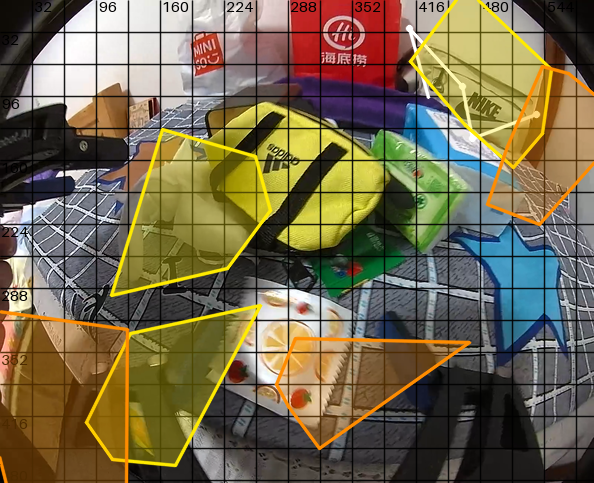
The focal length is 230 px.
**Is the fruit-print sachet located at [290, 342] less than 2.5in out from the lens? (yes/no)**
No.

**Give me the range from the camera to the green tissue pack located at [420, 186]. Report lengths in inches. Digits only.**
4.9

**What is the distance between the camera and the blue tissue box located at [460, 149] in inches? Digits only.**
5.3

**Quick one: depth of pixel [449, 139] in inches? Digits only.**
5.7

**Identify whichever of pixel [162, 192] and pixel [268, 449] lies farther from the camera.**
pixel [162, 192]

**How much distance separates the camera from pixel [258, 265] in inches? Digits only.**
5.5

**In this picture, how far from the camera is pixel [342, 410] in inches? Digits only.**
3.4

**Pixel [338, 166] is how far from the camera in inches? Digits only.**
4.3

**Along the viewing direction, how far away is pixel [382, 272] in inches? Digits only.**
5.2

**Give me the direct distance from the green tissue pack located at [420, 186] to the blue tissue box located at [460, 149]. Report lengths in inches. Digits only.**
2.6

